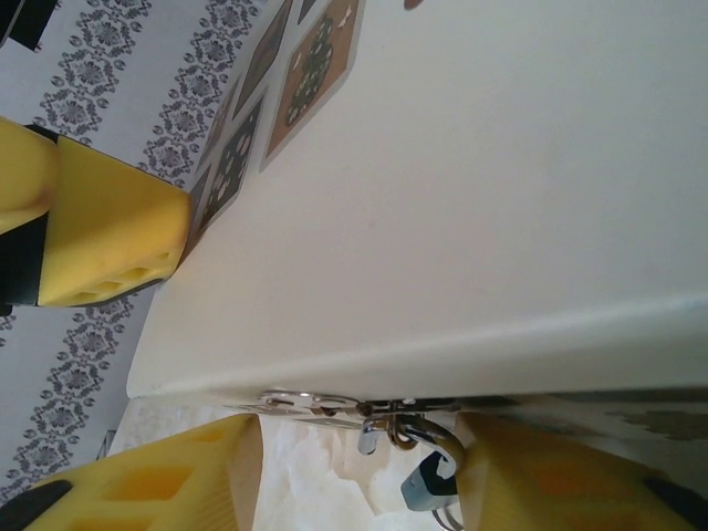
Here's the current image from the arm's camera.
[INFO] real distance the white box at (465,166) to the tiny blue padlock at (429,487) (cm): 8.9
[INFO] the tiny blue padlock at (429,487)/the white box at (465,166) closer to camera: white box
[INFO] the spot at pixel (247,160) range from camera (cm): 11.1
